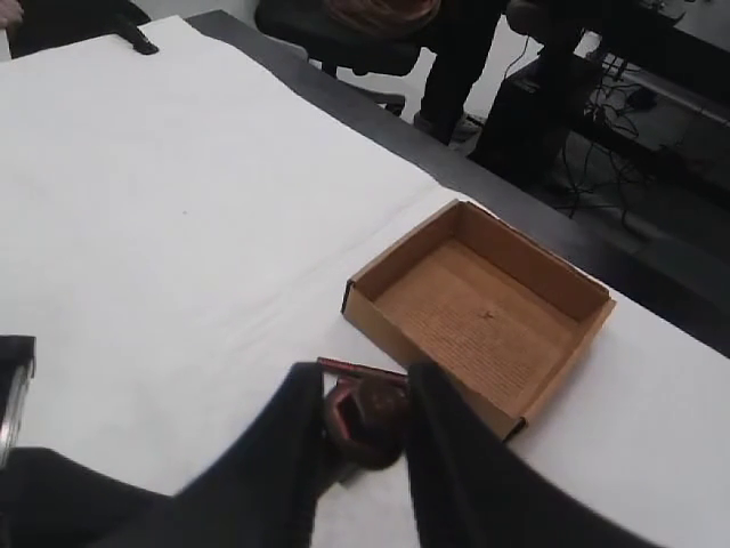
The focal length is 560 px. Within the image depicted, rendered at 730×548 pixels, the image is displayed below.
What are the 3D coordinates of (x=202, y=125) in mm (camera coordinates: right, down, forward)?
(-164, -123, 562)

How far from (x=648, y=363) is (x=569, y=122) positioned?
1552 millimetres

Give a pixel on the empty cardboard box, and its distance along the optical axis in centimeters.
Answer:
[479,312], 45.6 centimeters

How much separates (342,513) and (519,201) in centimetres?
36.7

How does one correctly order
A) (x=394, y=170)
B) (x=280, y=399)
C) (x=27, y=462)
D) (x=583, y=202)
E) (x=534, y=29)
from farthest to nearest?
1. (x=583, y=202)
2. (x=534, y=29)
3. (x=394, y=170)
4. (x=27, y=462)
5. (x=280, y=399)

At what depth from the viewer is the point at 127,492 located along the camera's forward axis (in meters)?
0.166

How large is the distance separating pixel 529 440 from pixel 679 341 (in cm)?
18.9

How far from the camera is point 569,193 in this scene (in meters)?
1.860

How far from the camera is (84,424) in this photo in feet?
1.097

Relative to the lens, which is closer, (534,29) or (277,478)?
(277,478)

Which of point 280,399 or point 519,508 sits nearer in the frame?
point 519,508

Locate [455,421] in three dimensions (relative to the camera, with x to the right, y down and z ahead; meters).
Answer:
(0.014, 0.028, 0.091)

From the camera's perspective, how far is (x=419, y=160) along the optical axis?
0.598 m

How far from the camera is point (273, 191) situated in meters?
0.514

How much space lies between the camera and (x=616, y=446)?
396 millimetres

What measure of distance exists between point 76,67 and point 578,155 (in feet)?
5.944

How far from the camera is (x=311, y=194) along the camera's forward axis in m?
0.521

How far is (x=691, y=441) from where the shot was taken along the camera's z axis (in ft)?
1.352
